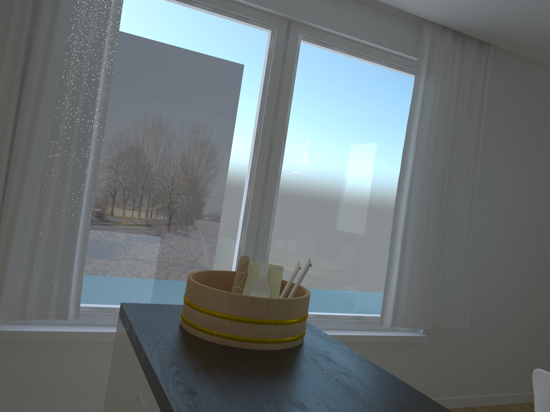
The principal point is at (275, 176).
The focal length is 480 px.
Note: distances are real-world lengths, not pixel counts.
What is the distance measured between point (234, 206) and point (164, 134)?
592mm

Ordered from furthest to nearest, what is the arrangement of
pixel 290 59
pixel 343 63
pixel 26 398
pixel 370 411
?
pixel 343 63
pixel 290 59
pixel 26 398
pixel 370 411

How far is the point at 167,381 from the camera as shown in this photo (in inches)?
38.4

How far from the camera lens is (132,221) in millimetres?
2621

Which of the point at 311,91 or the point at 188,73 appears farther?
the point at 311,91

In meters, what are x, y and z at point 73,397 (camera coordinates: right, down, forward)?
(-1.03, 1.13, 2.43)

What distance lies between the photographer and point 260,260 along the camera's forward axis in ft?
9.57

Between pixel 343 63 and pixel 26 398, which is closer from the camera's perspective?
pixel 26 398

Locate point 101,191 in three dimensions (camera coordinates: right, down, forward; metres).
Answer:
(-0.93, 0.08, 2.55)

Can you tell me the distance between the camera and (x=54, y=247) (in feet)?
7.45

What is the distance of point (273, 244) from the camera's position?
2.99 meters

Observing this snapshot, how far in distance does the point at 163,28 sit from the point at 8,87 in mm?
867

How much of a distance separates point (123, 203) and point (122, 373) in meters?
1.39

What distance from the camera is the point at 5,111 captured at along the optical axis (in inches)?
86.9

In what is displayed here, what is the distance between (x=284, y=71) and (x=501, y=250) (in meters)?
2.25

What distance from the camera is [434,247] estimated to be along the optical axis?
3.27 m

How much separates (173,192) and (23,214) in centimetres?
78

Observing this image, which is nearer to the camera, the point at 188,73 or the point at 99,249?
the point at 99,249

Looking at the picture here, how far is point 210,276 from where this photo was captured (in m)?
1.56

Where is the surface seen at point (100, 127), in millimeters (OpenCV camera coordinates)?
(-895, -246, 2433)

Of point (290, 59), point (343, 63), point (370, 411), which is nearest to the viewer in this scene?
point (370, 411)

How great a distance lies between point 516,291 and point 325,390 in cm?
333

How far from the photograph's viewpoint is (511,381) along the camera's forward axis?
3.80 meters
